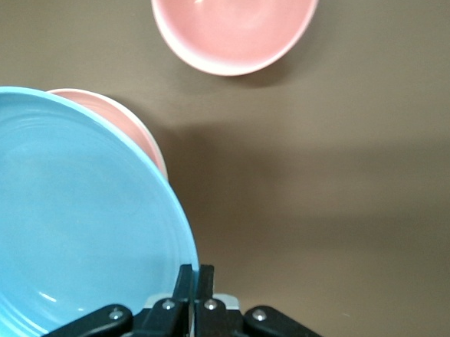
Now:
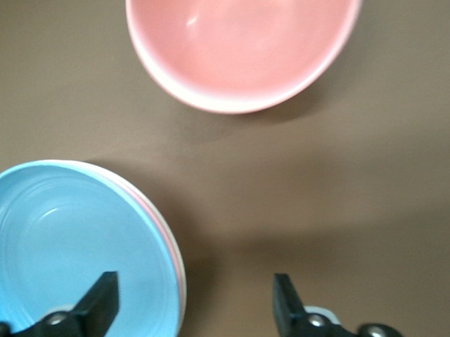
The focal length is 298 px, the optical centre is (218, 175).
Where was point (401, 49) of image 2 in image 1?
[350, 46]
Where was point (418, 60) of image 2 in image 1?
[360, 57]
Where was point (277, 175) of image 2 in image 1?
[246, 126]
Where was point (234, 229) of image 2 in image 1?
[209, 163]
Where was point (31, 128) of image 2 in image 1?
[60, 61]
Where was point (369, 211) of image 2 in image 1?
[307, 163]
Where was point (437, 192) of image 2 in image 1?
[355, 156]
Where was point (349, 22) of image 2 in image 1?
[306, 23]
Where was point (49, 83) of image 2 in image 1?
[79, 26]
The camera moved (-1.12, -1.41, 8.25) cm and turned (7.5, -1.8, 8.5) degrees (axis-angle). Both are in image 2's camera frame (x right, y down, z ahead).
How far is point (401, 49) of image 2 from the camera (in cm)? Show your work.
Match in image 1: (350, 46)
Lens distortion: small
Without the rotation = (350, 46) rotated by (-7.5, 1.8, -8.5) degrees = (337, 71)
Parallax in x = 337 - 401 = -64 px
Pixels from centre = 337 - 218 = 119 px
Depth = (focal length * move right - pixels from centre * move ahead) / parallax = (298 * (-1.12) - 119 * 8.25) / (-64) = (-333.76 - 981.75) / (-64) = -1315.51 / (-64) = 20.6 cm
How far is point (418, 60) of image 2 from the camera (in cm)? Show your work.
Match in image 1: (360, 57)
Lens distortion: small
Without the rotation = (360, 57) rotated by (-7.5, 1.8, -8.5) degrees = (349, 79)
Parallax in x = 349 - 418 = -69 px
Pixels from centre = 349 - 218 = 131 px
Depth = (focal length * move right - pixels from centre * move ahead) / parallax = (298 * (-1.12) - 131 * 8.25) / (-69) = (-333.76 - 1080.75) / (-69) = -1414.51 / (-69) = 20.5 cm
